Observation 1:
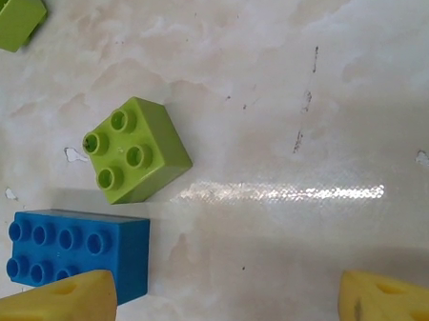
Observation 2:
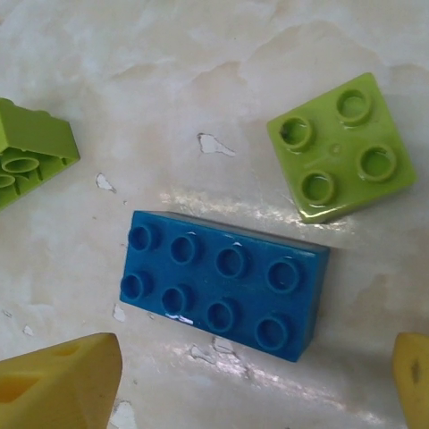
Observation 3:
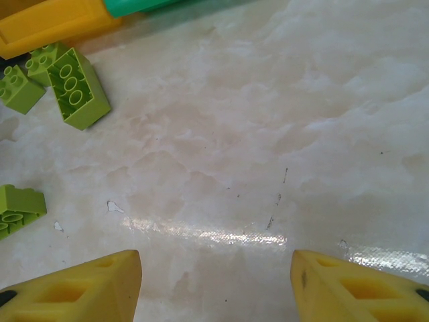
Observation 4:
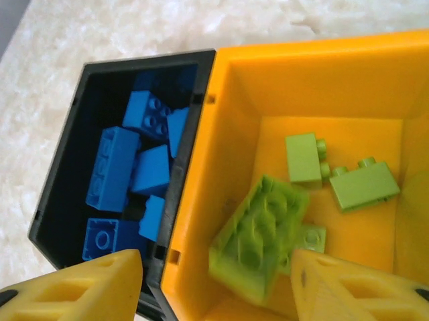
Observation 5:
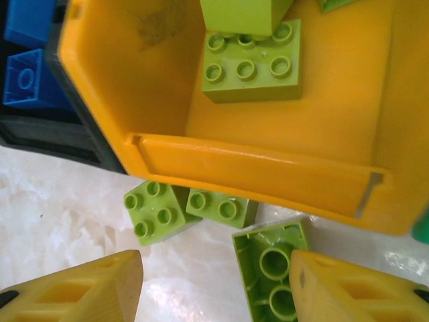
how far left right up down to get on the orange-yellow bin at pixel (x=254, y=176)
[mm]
15 millimetres right and 23 millimetres up.
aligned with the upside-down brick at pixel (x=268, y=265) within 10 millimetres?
No.
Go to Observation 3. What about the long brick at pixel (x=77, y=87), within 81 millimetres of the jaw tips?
No.
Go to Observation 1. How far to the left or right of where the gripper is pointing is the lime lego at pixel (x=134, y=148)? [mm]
34 millimetres left.
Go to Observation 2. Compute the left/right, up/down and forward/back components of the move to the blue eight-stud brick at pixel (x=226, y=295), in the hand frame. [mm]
9 millimetres left, 6 millimetres up and 15 millimetres forward.
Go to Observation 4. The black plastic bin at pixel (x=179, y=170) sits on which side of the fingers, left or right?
Left.
